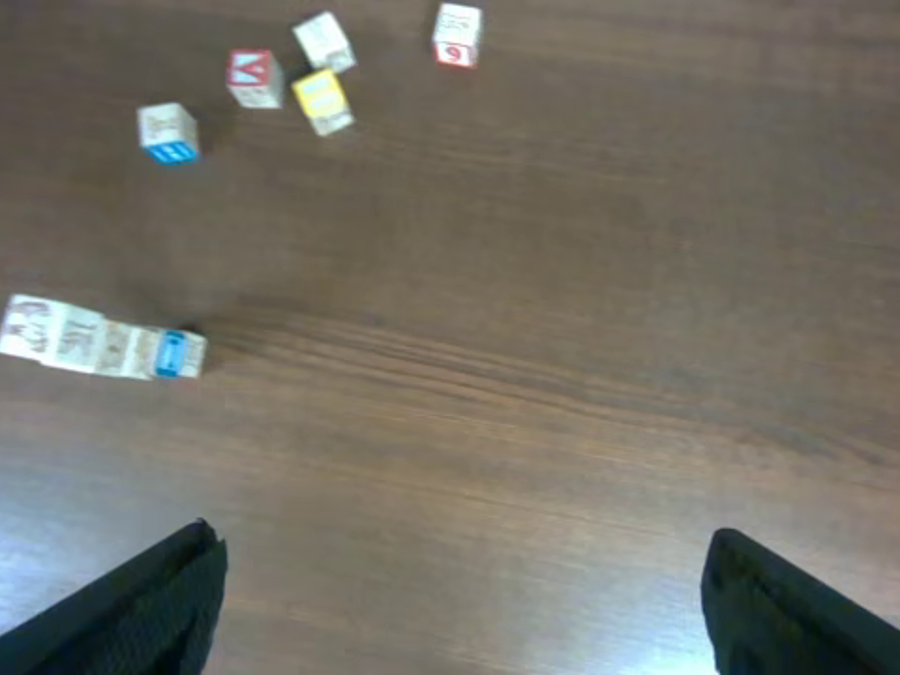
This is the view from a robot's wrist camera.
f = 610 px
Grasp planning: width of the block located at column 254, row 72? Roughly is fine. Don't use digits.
four centimetres
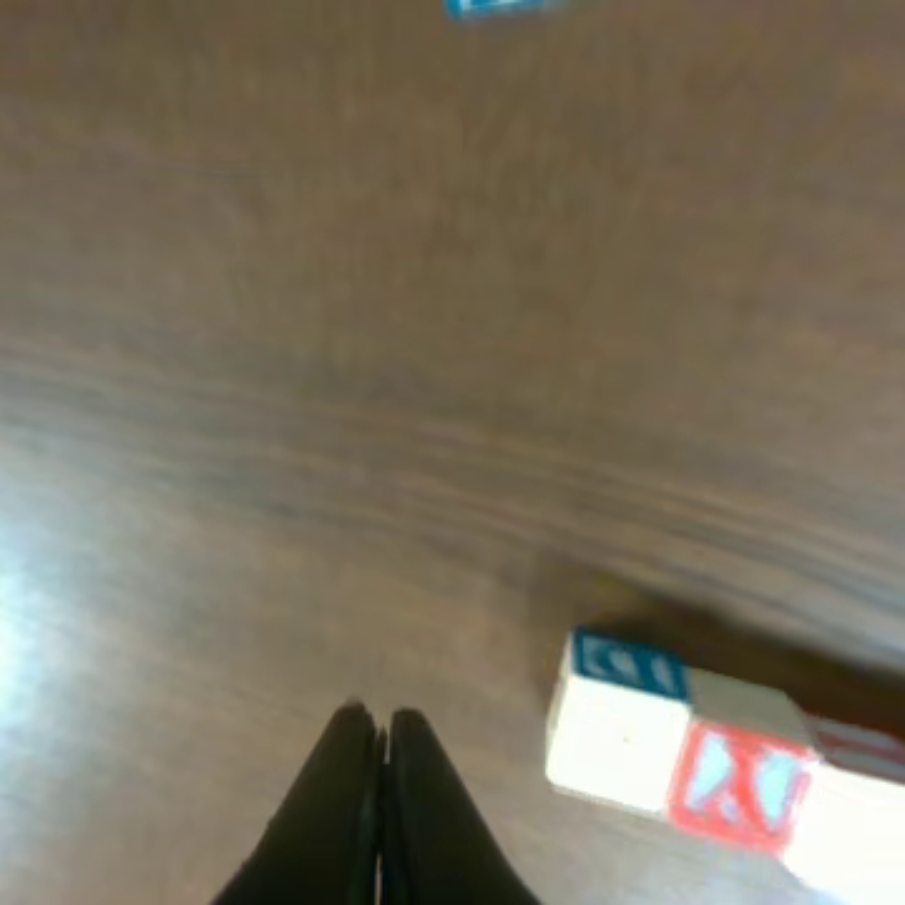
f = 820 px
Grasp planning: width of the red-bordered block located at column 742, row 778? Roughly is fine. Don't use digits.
three centimetres
